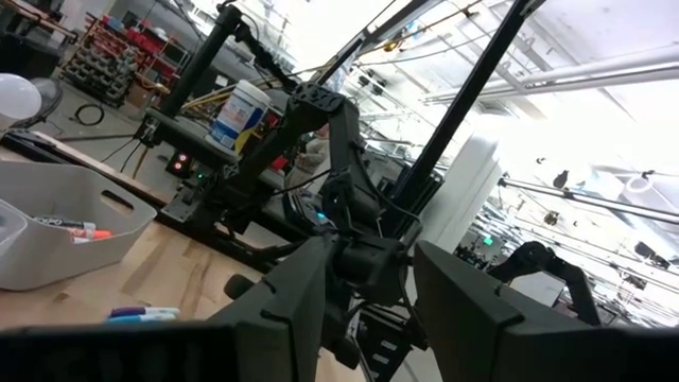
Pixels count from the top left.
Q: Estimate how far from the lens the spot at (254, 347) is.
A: 4.2 cm.
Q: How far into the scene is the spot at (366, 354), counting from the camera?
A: 97.6 cm.
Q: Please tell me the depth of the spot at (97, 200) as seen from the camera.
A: 58.7 cm.
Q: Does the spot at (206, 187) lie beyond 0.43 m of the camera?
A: Yep.
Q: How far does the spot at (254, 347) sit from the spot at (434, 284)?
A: 5.7 cm.
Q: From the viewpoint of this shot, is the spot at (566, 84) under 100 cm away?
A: Nope.
